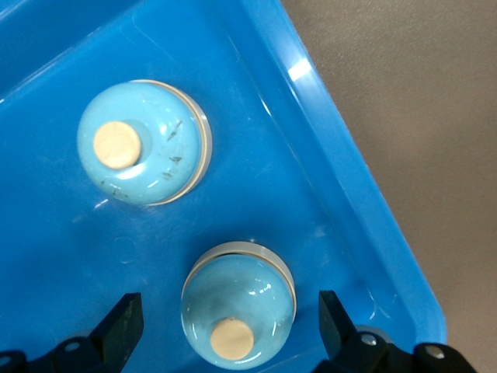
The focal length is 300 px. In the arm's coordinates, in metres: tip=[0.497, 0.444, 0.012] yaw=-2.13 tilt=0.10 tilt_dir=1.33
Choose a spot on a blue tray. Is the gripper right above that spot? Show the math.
Blue tray: at (289, 186)
Where the gripper would land: (230, 297)
Error right in the image ~ 0.032 m
Error up in the image ~ 0.059 m
Image right, in the arm's axes = (cos(yaw), sin(yaw)) = (cos(-2.13), sin(-2.13)) = (-0.531, -0.848)
Image up, in the arm's axes = (-sin(yaw), cos(yaw)) = (0.848, -0.531)
Move = error right * image right + error up * image up = 0.032 * (-0.531, -0.848) + 0.059 * (0.848, -0.531) = (0.033, -0.058) m
Goal = tip + move = (0.497, 0.444) + (0.033, -0.058) = (0.530, 0.386) m
Distance to move = sqrt(0.033**2 + (-0.058)**2) = 0.067 m
Lined up (within 0.02 m)? 0.067 >= 0.02, so no
